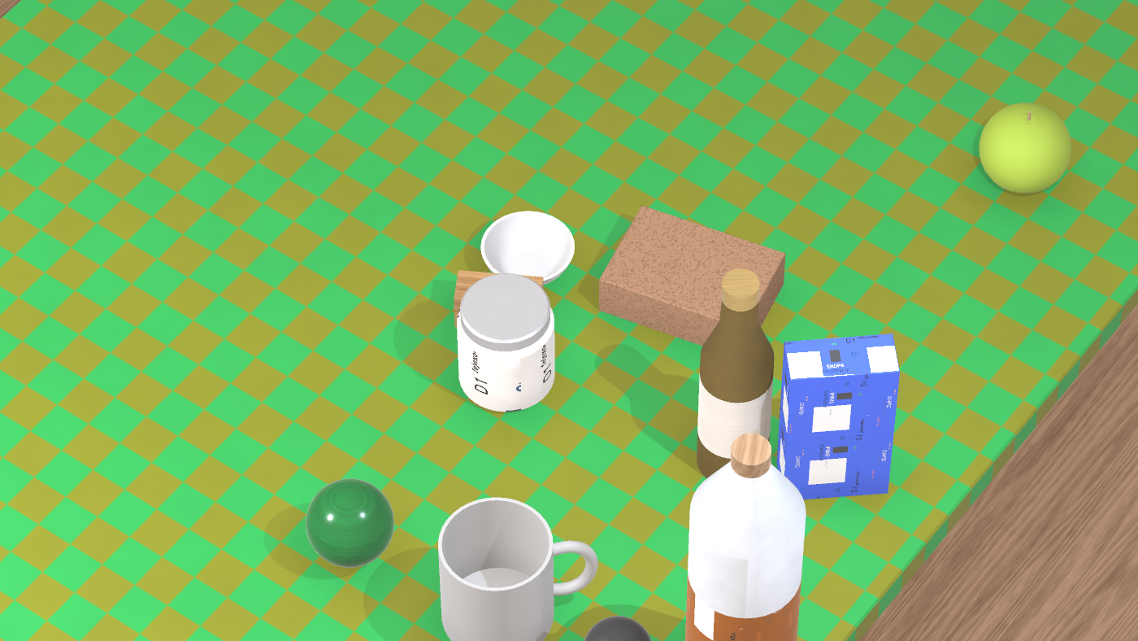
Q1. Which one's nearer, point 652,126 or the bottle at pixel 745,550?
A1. the bottle at pixel 745,550

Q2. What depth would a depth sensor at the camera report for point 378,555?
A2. roughly 3.24 metres

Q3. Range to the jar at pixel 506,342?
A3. roughly 3.29 metres

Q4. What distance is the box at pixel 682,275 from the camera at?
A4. roughly 3.40 metres

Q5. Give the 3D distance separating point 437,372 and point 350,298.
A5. roughly 0.11 metres

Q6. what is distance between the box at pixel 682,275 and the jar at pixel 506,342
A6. roughly 0.20 metres

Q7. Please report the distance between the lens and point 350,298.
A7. roughly 3.44 metres

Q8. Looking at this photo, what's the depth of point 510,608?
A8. roughly 3.15 metres

